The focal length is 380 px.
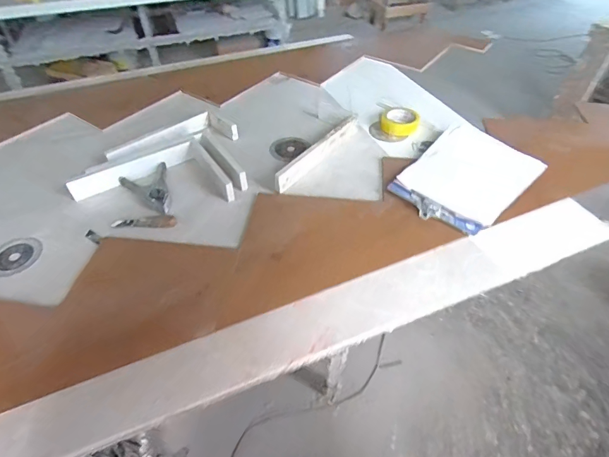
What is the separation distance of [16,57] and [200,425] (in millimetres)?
2222

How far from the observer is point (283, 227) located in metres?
0.718

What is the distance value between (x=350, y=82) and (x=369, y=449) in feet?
4.014

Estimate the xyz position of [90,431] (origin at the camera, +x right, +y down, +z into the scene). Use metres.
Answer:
(-0.296, 0.280, 0.521)

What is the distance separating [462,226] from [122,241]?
0.665m

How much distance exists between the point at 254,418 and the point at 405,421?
53.1 cm

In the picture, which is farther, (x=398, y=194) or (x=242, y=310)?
(x=398, y=194)

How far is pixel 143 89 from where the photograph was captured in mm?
1137

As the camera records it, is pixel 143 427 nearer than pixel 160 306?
Yes

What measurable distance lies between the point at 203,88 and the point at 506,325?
154.7 cm

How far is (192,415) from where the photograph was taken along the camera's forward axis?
1.298 meters

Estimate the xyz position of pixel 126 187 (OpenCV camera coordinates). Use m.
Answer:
(-0.410, -0.094, 0.871)

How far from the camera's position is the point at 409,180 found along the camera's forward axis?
84.4 cm

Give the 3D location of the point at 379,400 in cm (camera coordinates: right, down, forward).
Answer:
(27.5, 62.7, 137.7)

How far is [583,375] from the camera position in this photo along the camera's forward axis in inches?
57.83

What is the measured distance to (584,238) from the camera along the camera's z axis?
76.8 cm

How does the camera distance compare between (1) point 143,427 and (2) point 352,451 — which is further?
(2) point 352,451

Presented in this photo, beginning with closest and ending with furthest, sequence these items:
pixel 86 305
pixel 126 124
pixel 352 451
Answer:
pixel 86 305
pixel 126 124
pixel 352 451

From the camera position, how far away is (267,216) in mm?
729

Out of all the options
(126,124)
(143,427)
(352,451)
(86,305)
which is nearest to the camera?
(143,427)

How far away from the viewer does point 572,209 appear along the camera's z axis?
2.657 feet

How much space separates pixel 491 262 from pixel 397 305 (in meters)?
0.217

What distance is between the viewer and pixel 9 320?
0.646m
